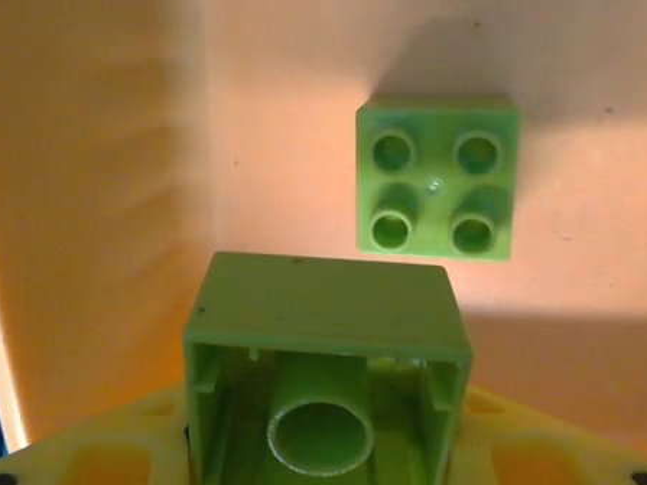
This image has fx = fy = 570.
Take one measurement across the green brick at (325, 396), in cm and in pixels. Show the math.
True span ≈ 3.3 cm
Edges: (186, 389), (459, 404)
Span in the image = √((459 - 186)² + (404 - 389)²) = 273 px
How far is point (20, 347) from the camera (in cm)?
10.0
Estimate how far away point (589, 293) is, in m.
0.13
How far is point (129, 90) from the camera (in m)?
0.13
